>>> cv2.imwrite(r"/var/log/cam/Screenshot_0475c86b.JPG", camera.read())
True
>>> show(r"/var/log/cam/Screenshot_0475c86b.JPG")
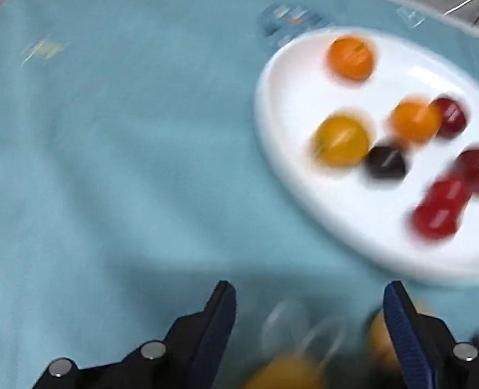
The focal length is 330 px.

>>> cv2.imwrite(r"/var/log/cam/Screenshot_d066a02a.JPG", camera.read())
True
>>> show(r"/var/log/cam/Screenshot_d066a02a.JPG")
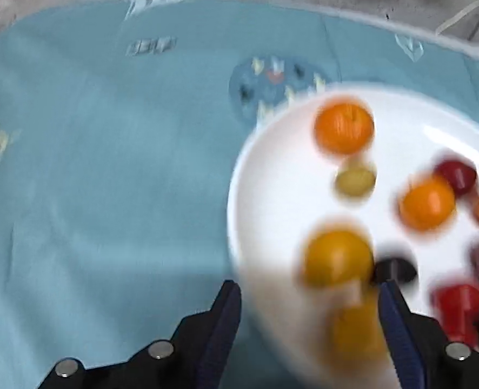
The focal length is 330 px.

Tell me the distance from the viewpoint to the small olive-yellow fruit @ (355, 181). The small olive-yellow fruit @ (355, 181) sits 208mm from the camera.
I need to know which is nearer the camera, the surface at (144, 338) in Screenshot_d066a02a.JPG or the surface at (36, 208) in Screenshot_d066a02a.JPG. Of the surface at (144, 338) in Screenshot_d066a02a.JPG and the surface at (36, 208) in Screenshot_d066a02a.JPG, the camera is closer to the surface at (144, 338) in Screenshot_d066a02a.JPG.
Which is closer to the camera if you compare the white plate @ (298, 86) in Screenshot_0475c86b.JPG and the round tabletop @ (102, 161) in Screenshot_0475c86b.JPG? Comparing the white plate @ (298, 86) in Screenshot_0475c86b.JPG with the round tabletop @ (102, 161) in Screenshot_0475c86b.JPG, the nearer to the camera is the round tabletop.
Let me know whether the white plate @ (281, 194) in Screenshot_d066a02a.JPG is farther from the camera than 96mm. Yes
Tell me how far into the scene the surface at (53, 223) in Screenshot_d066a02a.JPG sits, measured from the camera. The distance from the camera to the surface at (53, 223) in Screenshot_d066a02a.JPG comes out to 197mm.
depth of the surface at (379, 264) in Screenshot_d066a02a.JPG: The surface at (379, 264) in Screenshot_d066a02a.JPG is at a depth of 164mm.
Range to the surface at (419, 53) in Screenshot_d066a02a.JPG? The range from the camera to the surface at (419, 53) in Screenshot_d066a02a.JPG is 361mm.
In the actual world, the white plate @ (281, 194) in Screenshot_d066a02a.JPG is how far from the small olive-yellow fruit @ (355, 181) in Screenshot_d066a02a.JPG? Going straight from the white plate @ (281, 194) in Screenshot_d066a02a.JPG to the small olive-yellow fruit @ (355, 181) in Screenshot_d066a02a.JPG covers 49mm.
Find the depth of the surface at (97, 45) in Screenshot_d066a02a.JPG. The surface at (97, 45) in Screenshot_d066a02a.JPG has a depth from the camera of 320mm.
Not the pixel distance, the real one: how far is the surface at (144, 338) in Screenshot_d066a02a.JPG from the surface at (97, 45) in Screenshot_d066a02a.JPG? The direct distance between the surface at (144, 338) in Screenshot_d066a02a.JPG and the surface at (97, 45) in Screenshot_d066a02a.JPG works out to 306mm.
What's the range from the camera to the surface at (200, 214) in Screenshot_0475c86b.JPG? The estimated depth of the surface at (200, 214) in Screenshot_0475c86b.JPG from the camera is 195mm.
